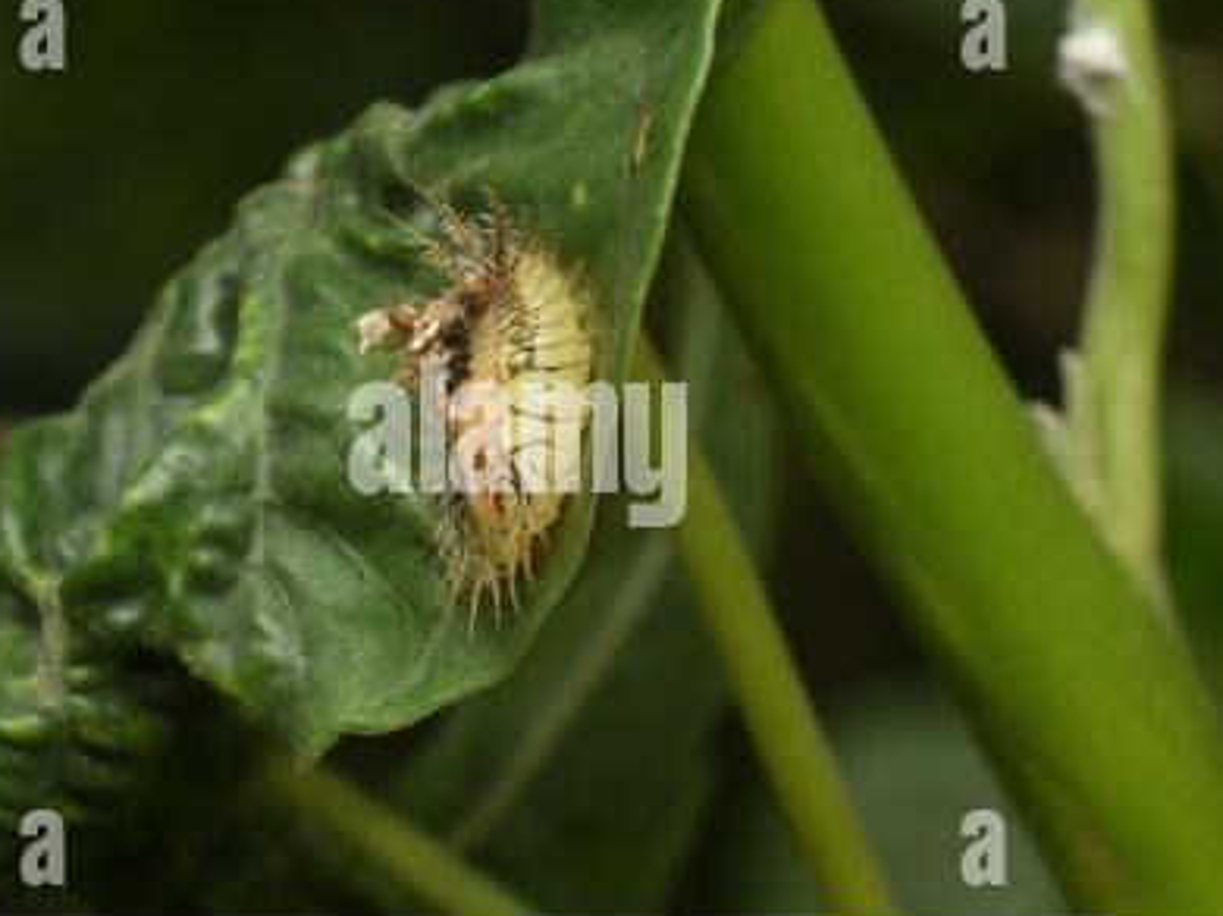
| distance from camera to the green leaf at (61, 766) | 9 centimetres. |
